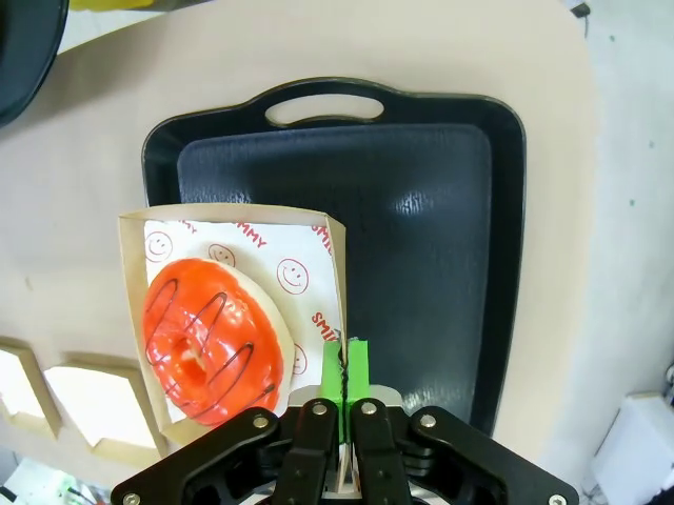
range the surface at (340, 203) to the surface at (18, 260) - 38.3 cm.
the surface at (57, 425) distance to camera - 41.1 cm.
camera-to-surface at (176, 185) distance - 29.2 cm.
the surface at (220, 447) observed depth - 8.5 cm.
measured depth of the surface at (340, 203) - 29.1 cm.
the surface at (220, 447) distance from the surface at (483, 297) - 26.7 cm.
